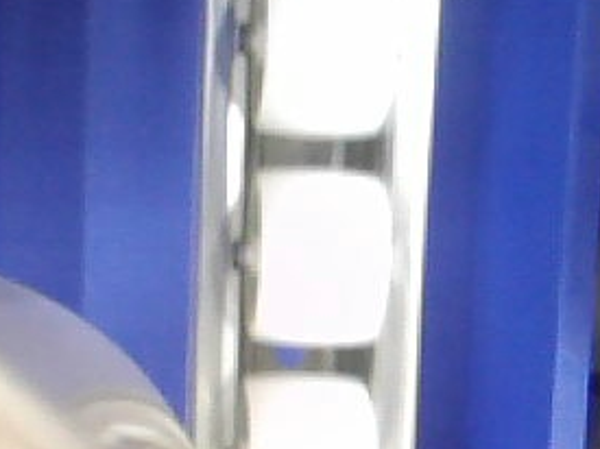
I'm checking: the spot at (22, 22) further than 0.26 meters from the camera? yes
Of the spot at (400, 443) and the spot at (64, 264), which sits deeper in the scene? the spot at (64, 264)
depth of the spot at (262, 205)
In m, please. 0.201 meters
Which lies at a shorter distance from the camera: the spot at (583, 347) or the spot at (284, 11)? the spot at (284, 11)
